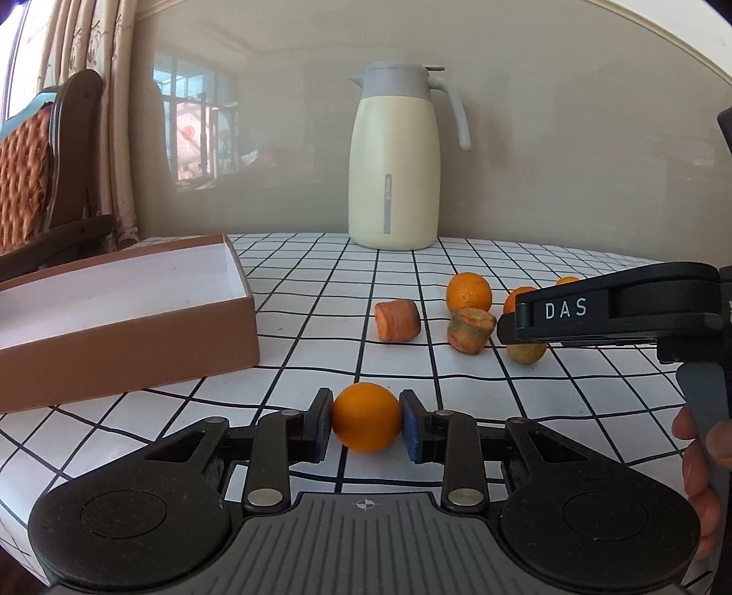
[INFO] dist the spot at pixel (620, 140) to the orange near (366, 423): 70.7 centimeters
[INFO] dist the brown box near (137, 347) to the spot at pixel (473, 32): 65.5 centimeters
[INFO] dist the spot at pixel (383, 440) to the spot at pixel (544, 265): 40.6 centimeters
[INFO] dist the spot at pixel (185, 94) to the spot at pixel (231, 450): 70.3 centimeters
